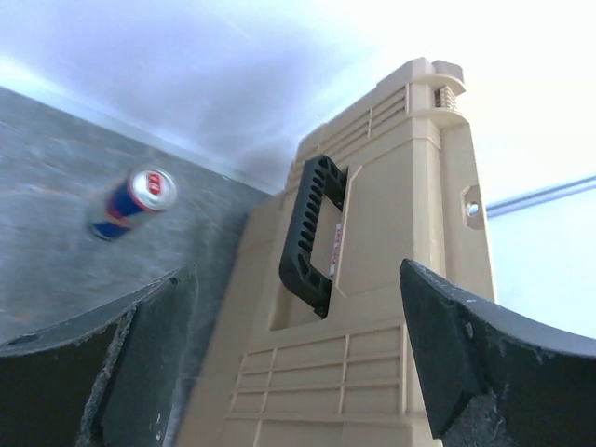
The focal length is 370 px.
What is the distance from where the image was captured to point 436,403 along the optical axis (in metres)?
0.11

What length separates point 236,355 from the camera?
1.500 feet

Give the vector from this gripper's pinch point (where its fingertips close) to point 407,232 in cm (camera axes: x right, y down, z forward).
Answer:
(7.9, -1.4, 12.1)

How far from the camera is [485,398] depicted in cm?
8.2

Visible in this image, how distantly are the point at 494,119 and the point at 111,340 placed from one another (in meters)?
0.68

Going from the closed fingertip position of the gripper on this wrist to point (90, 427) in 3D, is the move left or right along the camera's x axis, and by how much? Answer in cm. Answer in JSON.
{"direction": "left", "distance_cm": 4.2}

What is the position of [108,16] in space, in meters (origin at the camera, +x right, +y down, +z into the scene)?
(-0.215, -0.229, 0.397)

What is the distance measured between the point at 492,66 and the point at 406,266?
19.13 inches

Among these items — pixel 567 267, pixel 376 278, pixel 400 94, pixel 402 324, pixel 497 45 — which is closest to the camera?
pixel 402 324

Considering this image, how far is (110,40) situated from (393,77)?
331 mm

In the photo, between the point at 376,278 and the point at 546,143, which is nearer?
the point at 376,278

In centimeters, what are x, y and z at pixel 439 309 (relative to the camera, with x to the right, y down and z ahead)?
(4.0, 2.5, 10.8)

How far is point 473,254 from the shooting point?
0.25 metres

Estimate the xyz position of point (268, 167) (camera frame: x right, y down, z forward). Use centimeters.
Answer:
(-6.7, -11.0, 70.0)

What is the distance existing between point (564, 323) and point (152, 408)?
36.33 inches

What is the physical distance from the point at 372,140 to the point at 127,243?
351mm

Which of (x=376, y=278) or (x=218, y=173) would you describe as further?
(x=218, y=173)

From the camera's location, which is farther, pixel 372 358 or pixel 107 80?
pixel 107 80

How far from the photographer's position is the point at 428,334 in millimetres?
117

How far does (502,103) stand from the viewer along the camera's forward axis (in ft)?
1.89

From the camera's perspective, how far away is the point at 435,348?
0.367 feet

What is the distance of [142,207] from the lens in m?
0.39

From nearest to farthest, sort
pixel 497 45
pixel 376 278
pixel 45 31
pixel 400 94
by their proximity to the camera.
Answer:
pixel 376 278 < pixel 400 94 < pixel 45 31 < pixel 497 45

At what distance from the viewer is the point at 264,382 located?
0.989 ft

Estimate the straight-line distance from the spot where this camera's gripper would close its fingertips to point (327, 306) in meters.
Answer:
0.16

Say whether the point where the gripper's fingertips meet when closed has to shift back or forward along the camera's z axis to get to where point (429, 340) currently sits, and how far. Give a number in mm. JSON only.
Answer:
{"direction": "back", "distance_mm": 33}

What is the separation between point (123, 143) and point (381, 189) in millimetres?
403
